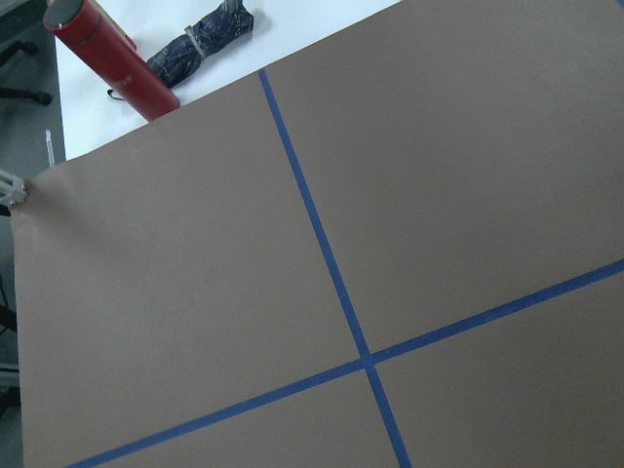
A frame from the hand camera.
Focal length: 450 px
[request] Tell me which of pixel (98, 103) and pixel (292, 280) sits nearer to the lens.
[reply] Pixel (292, 280) is closest.
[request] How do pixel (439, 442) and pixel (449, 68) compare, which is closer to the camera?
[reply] That would be pixel (439, 442).
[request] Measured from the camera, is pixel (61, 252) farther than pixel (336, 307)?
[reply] Yes
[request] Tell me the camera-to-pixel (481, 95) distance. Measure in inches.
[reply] Looks like 19.4in.
